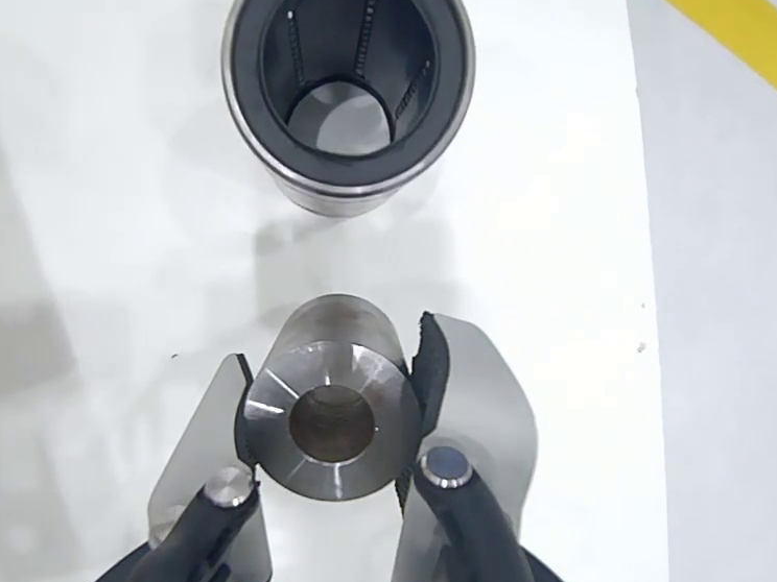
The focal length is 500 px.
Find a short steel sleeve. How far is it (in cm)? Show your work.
Pixel: (328, 428)
Edges: (246, 426), (406, 376)
Apparent span = sqrt((406 - 246)^2 + (426 - 376)^2) = 168 px
Actual span: about 3.4 cm
Distance from the camera = focal length * actual span / apparent span = 500 * 3.4 / 168 = 10.1 cm
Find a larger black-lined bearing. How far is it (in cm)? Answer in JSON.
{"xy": [348, 110], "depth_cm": 16.3}
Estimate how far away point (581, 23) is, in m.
0.156
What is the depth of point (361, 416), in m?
0.104
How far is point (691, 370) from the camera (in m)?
0.790
